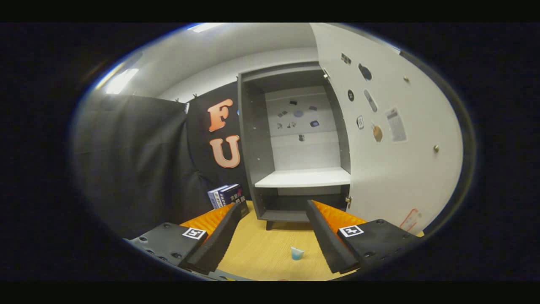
Point (332, 246) sits 63mm from the camera.
The z-distance from the camera to point (336, 233) is 75mm.
The segment joining point (211, 238) and point (378, 220) has a length of 121mm.
Point (211, 238) has a depth from the camera of 70mm.
